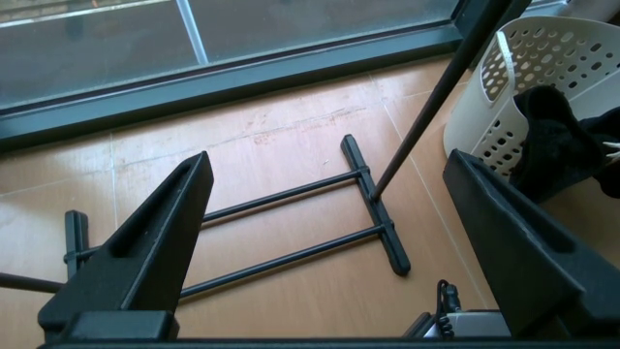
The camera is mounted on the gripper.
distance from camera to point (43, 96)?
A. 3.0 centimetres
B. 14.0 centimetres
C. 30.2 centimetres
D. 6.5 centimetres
C
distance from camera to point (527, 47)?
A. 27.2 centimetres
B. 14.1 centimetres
A
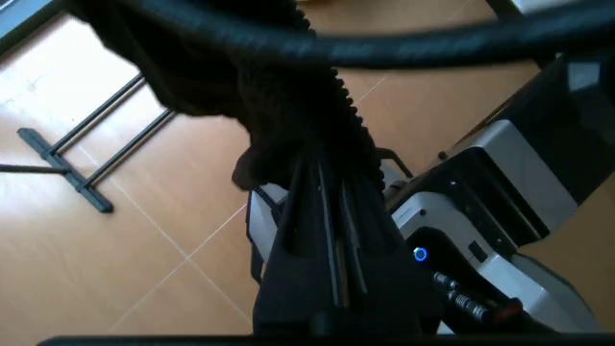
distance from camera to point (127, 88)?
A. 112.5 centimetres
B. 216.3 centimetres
A
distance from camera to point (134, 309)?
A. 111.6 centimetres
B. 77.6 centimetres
A
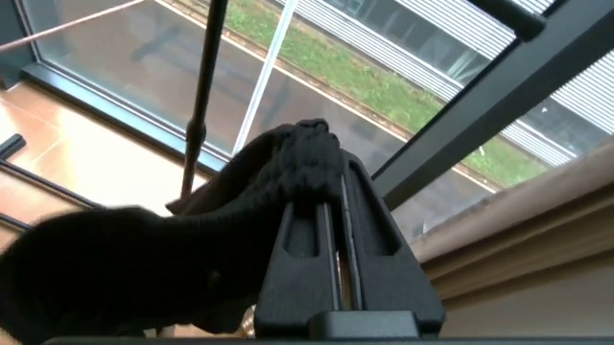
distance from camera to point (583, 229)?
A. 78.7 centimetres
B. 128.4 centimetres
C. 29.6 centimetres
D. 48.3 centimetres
D
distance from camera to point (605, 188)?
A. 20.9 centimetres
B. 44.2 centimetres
B
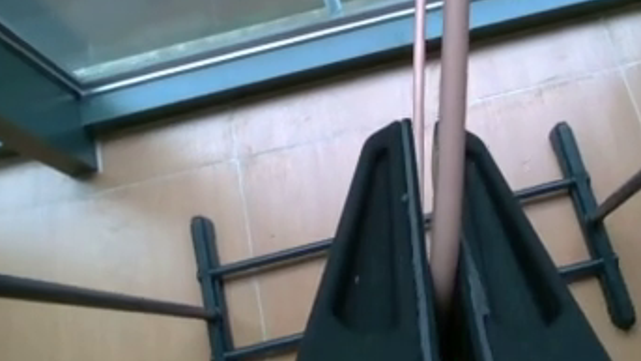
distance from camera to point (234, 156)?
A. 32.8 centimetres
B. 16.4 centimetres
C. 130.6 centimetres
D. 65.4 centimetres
C
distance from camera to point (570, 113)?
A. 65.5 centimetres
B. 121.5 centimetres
B
